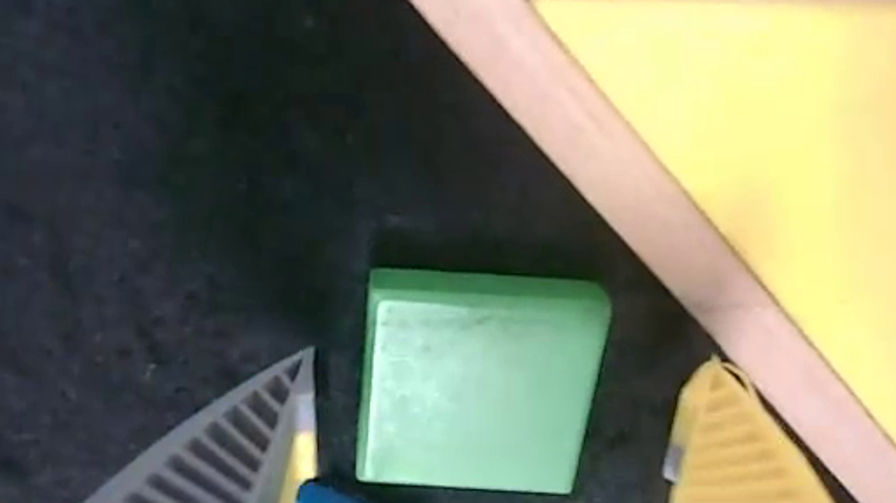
Prompt: Judging by the image, how wide do you think the green square is? [centimetres]
Response: Around 3.5 centimetres, I'd say.

Prompt: Distance from the yellow triangle at (770, 139) to the black cloth at (85, 156)? [centimetres]
Response: Somewhere around 9.5 centimetres.

Prompt: distance from camera to the tray? [centimetres]
Response: The camera is 10.9 centimetres from the tray.

Prompt: How far does the black cloth lie from the point of view of this shot? [centimetres]
Response: I'd say 11.3 centimetres.

